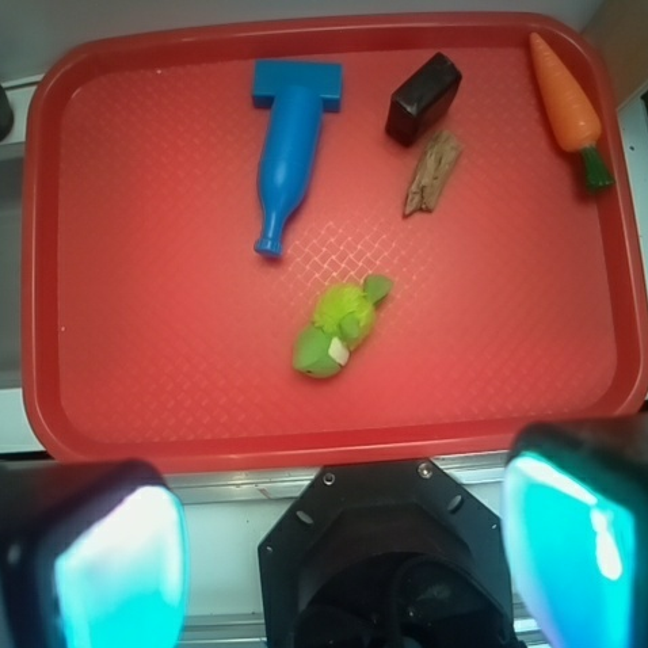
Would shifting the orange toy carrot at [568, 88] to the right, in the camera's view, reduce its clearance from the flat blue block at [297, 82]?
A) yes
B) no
B
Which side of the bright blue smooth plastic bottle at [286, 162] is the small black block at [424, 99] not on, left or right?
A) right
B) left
B
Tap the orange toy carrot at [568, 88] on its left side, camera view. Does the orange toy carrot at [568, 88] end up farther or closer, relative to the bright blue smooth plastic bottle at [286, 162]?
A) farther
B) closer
A
